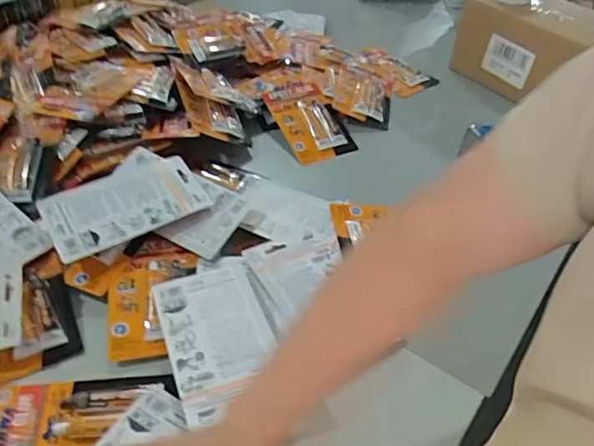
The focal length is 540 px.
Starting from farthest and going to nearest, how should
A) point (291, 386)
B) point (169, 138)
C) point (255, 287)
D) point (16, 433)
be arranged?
point (169, 138), point (255, 287), point (16, 433), point (291, 386)

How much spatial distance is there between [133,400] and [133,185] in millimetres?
285

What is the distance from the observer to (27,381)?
1.841 ft

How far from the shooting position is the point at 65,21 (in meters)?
0.967

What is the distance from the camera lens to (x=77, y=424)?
0.518 m

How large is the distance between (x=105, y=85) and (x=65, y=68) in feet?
0.369

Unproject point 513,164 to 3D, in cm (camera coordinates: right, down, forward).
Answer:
(12.4, -3.3, 30.8)

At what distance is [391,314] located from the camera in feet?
1.290

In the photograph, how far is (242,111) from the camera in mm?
894

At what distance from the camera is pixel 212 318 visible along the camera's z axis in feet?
1.931

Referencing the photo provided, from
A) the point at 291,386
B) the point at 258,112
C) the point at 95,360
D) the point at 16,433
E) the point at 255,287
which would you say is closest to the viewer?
the point at 291,386

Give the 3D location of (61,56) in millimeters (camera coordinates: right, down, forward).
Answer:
(-396, -280, 900)

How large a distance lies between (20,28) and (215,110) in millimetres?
424

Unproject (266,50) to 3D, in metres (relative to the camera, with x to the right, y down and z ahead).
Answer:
(-0.058, -0.333, 1.037)

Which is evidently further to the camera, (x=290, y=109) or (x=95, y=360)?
(x=290, y=109)

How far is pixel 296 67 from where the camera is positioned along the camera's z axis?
3.338 feet

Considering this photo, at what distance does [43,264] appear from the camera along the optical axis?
0.639 m

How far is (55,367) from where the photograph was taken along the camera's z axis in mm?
573

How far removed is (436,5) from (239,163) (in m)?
0.799

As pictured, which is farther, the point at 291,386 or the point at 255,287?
the point at 255,287

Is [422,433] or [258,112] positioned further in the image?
[258,112]

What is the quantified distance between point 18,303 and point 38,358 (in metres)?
0.065

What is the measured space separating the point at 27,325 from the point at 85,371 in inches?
3.55
